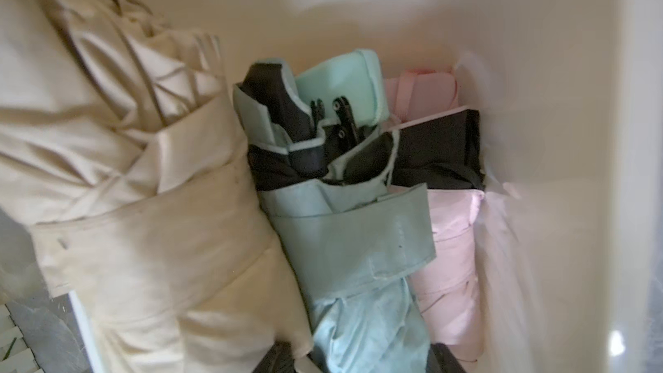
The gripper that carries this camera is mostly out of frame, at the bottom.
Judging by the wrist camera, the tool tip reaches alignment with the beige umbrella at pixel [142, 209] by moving up.
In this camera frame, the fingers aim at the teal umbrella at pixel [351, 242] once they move up.
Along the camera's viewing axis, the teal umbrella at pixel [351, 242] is 10 centimetres out.
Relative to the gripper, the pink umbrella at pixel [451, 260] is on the right.
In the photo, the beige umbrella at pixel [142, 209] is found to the left of the gripper.
